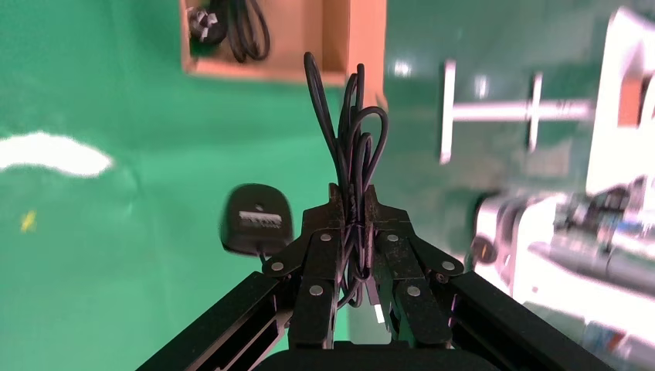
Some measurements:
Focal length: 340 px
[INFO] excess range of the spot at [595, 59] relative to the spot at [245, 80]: 0.554 m.
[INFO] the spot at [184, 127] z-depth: 0.352 m.
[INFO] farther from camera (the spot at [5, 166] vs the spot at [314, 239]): The spot at [5, 166].
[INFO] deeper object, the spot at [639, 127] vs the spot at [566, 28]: The spot at [639, 127].
